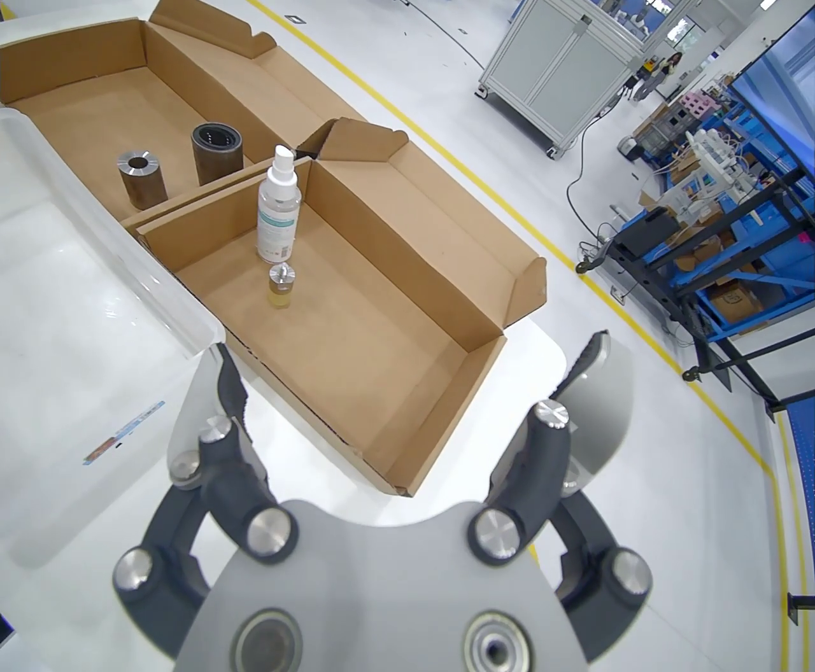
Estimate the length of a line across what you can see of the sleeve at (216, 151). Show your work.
Physical span ≈ 5.1 cm
Edge pixels: (193, 156), (242, 147)
Apparent span = √((242 - 193)² + (156 - 147)²) = 50 px
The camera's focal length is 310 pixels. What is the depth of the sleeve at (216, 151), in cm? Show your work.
Distance from the camera = focal length · physical span / apparent span = 310 · 5.1 / 50 = 31.6 cm
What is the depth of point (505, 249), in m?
0.538
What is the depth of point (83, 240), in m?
0.298
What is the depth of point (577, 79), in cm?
217.9
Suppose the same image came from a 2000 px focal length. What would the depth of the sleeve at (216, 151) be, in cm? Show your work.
Distance from the camera = focal length · physical span / apparent span = 2000 · 5.1 / 50 = 204.0 cm
